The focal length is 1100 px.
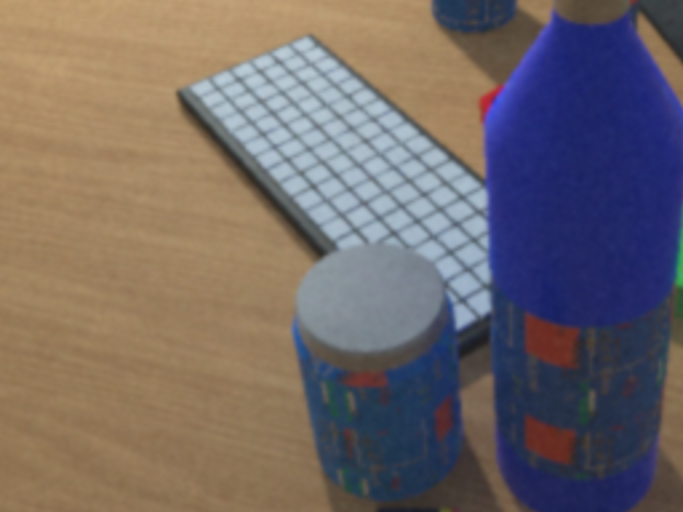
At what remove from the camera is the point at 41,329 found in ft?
2.435

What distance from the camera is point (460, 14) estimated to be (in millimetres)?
914

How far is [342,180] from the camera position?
0.789m

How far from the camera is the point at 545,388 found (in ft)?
1.733

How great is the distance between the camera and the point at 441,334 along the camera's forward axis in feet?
1.835

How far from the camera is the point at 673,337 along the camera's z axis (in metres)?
0.677

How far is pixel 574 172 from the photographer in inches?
17.08

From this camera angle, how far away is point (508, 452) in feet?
1.950

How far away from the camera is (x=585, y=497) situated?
1.906ft
